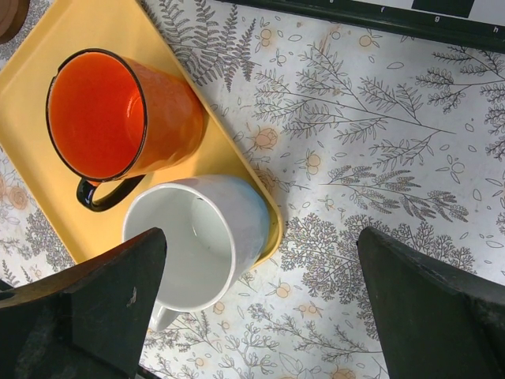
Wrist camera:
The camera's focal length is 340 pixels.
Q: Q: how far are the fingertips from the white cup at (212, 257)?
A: About 16.3 centimeters
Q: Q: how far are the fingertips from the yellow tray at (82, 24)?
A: About 30.2 centimeters
